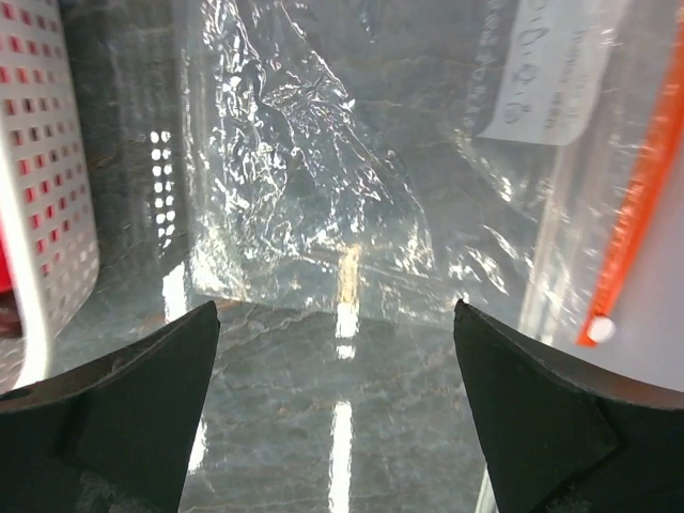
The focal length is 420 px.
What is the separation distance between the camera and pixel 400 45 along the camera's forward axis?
207 millimetres

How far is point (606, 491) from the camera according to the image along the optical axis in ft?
0.221

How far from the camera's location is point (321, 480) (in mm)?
317

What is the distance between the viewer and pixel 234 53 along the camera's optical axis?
0.694ft

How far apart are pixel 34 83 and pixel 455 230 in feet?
0.703

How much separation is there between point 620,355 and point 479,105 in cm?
17.8

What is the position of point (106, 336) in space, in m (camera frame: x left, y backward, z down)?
(0.156, -0.276, 0.052)

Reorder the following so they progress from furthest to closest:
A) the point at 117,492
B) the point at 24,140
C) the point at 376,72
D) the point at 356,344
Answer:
the point at 356,344
the point at 376,72
the point at 24,140
the point at 117,492

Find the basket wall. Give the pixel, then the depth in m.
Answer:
[43, 192], 0.178 m

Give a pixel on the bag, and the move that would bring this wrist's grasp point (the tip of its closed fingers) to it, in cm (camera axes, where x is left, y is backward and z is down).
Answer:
(322, 182), offset (0.8, -8.5, -6.3)

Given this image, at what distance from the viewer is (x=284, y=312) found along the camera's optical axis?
0.870 feet

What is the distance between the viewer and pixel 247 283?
0.849 feet

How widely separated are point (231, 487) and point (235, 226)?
0.214m

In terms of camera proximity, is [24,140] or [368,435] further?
[368,435]

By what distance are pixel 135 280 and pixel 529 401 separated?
24.0cm

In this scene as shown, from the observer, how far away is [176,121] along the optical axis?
224 millimetres

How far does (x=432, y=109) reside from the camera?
0.715ft

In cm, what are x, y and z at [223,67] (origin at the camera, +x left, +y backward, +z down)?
(6.0, -21.4, -9.8)

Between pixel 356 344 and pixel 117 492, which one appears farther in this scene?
pixel 356 344
